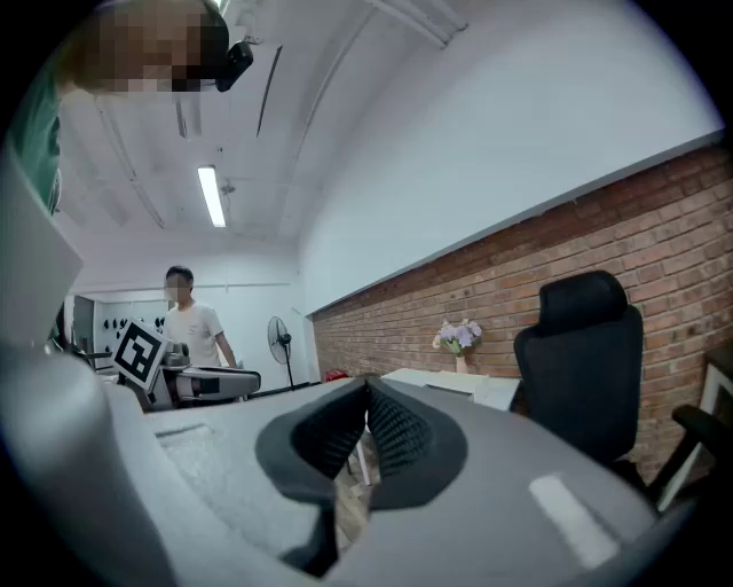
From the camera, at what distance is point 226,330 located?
2.592 metres

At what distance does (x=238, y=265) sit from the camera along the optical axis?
2.958 metres

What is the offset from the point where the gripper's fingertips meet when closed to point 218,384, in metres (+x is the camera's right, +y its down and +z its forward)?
(-0.174, 0.059, 0.048)

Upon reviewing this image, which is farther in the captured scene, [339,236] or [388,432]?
[339,236]

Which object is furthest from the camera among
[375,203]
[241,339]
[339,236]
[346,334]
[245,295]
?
[245,295]

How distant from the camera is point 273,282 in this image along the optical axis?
324.6cm

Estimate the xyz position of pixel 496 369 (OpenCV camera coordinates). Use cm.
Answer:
(63.0, 38.5, 69.5)

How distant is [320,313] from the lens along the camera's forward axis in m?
2.902

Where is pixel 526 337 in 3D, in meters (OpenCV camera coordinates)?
(0.567, 0.166, 0.484)

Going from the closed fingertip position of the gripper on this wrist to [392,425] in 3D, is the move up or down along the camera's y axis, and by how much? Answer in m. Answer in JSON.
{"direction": "down", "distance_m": 0.018}

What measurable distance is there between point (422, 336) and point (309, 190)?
254.6 centimetres

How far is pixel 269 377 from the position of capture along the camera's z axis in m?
2.781

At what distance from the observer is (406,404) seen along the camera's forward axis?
7.3 cm

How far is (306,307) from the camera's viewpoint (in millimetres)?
3117

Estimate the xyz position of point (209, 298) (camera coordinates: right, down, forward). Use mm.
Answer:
(-2958, 134, 2546)

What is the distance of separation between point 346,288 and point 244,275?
2.586m

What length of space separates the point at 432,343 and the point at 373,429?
1.052 m

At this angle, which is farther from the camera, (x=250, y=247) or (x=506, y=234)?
(x=250, y=247)

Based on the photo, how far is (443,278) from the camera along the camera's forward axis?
3.163 ft

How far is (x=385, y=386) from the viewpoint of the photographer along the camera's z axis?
9.2 cm

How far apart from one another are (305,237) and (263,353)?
7.582ft

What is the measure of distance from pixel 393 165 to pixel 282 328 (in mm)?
2708

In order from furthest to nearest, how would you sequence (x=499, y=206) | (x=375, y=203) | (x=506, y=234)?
1. (x=375, y=203)
2. (x=506, y=234)
3. (x=499, y=206)

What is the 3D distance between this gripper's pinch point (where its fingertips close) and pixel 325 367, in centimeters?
301.9

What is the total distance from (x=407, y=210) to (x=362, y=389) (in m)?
1.066

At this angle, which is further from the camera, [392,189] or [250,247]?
[250,247]

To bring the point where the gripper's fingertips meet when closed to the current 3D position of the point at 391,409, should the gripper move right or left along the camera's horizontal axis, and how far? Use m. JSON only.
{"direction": "right", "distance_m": 0.019}
